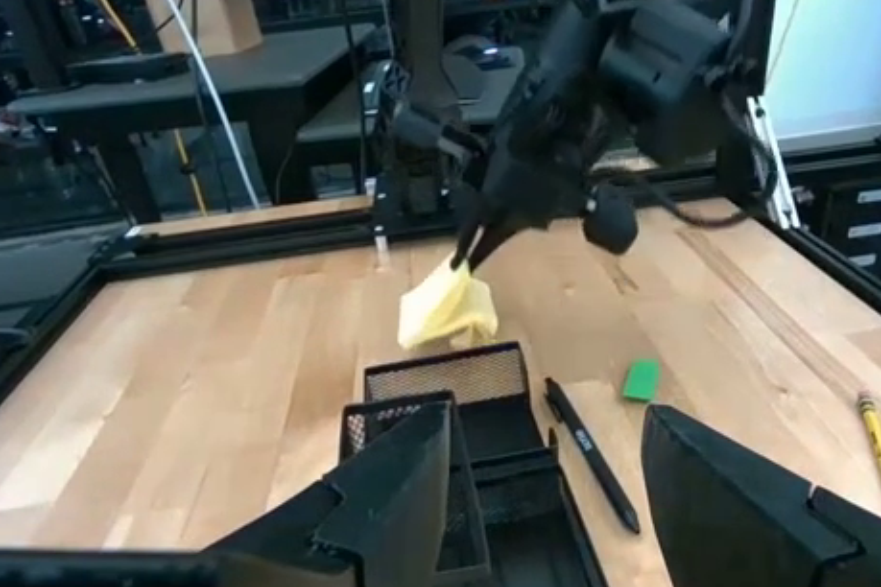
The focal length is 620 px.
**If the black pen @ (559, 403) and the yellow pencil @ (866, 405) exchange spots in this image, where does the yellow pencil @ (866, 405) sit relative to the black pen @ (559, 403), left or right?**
left

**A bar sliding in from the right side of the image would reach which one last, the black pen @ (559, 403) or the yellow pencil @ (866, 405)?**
the black pen

